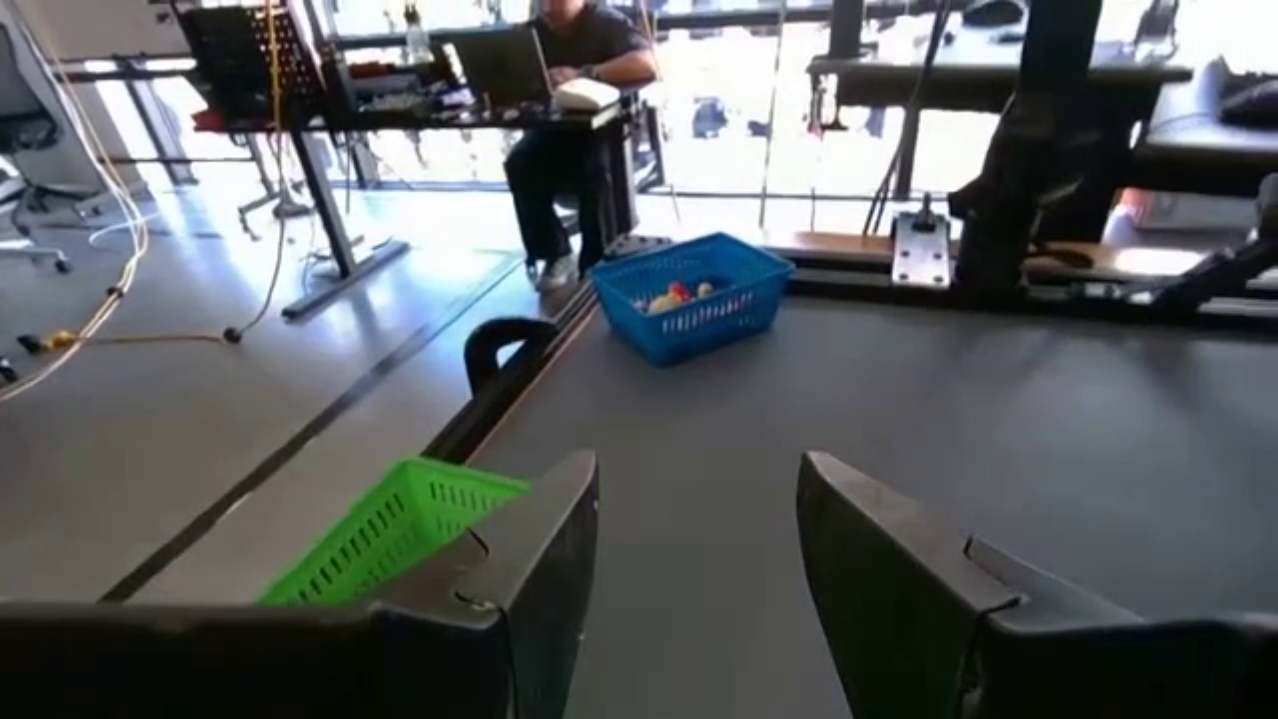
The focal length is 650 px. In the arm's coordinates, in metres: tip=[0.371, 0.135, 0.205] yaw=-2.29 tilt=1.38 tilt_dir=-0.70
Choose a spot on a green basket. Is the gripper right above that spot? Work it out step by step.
Green basket: pixel (432, 498)
Where the gripper would land: below the picture
Error right in the picture ≈ -0.153 m
Error up in the picture ≈ 0.200 m
Picture right, in the arm's axes = (cos(yaw), sin(yaw)) = (cos(-2.29), sin(-2.29)) = (-0.659, -0.752)
Picture up, in the arm's axes = (-sin(yaw), cos(yaw)) = (0.752, -0.659)
Move = error right · picture right + error up · picture up = -0.153 · (-0.659, -0.752) + 0.200 · (0.752, -0.659) = (0.251, -0.017) m
New position = tip + move = (0.371, 0.135) + (0.251, -0.017) = (0.622, 0.118) m
Length of the move = √(0.251² + (-0.017)²) = 0.252 m
Lined up (within 0.02 m)? 0.252 ≥ 0.02, so no
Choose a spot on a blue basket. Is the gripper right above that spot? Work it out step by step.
Blue basket: pixel (707, 322)
Where the gripper would land: below the picture
Error right in the picture ≈ 0.024 m
Error up in the picture ≈ 0.400 m
Picture right, in the arm's axes = (cos(yaw), sin(yaw)) = (cos(-2.29), sin(-2.29)) = (-0.659, -0.752)
Picture up, in the arm's axes = (-sin(yaw), cos(yaw)) = (0.752, -0.659)
Move = error right · picture right + error up · picture up = 0.024 · (-0.659, -0.752) + 0.400 · (0.752, -0.659) = (0.285, -0.282) m
New position = tip + move = (0.371, 0.135) + (0.285, -0.282) = (0.656, -0.147) m
Length of the move = √(0.285² + (-0.282)²) = 0.401 m
Lined up (within 0.02 m)? 0.401 ≥ 0.02, so no
